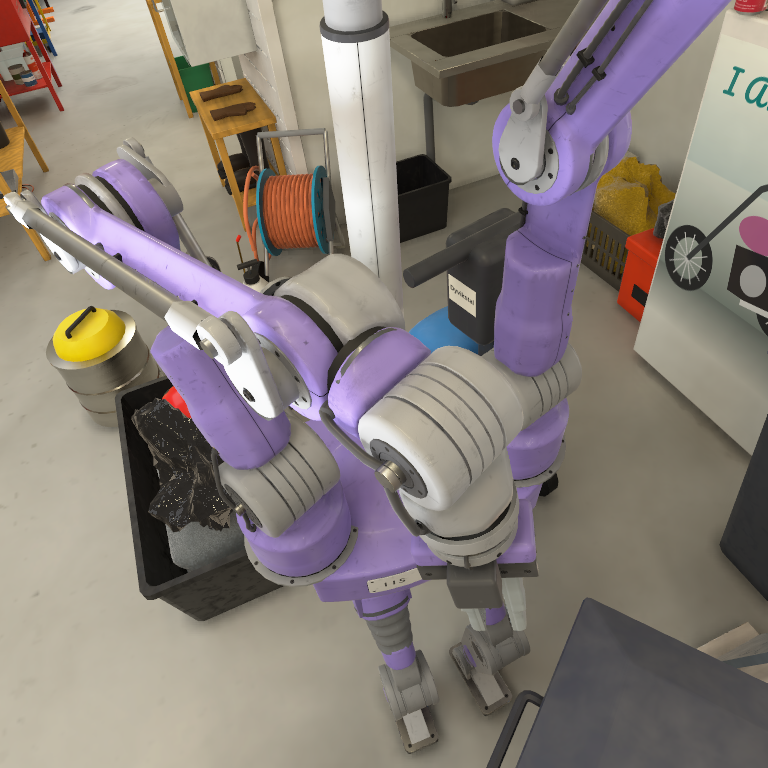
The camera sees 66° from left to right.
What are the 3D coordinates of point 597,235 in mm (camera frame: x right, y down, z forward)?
(889, -618, 2456)

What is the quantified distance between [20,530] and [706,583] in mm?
2118

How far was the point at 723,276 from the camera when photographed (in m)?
1.664

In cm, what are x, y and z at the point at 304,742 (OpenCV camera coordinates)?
(-19.5, 87.8, 144.4)

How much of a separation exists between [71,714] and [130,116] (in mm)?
4209

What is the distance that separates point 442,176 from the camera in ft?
9.234

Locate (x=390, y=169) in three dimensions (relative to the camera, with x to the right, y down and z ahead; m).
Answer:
(0.006, -0.191, 0.525)

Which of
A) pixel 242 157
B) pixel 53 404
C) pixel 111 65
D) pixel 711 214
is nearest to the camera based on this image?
pixel 711 214

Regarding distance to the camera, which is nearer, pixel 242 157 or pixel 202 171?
pixel 242 157

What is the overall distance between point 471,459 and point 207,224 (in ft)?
10.522

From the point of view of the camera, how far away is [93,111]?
180.28 inches

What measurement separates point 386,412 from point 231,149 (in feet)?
13.056

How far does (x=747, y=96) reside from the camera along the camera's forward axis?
1.407 m

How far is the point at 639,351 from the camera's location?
7.018 ft

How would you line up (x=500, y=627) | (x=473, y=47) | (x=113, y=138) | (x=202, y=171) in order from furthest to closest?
(x=113, y=138) > (x=202, y=171) > (x=473, y=47) > (x=500, y=627)

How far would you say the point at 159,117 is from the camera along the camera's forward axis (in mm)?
4348

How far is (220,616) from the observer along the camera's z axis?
1.685 m

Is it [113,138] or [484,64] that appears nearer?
[484,64]

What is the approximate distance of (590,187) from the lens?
1.841ft

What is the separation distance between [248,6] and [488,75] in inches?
41.89

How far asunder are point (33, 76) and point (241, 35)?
2960 millimetres

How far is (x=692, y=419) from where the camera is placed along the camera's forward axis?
6.500 feet

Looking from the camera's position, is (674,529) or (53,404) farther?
(53,404)
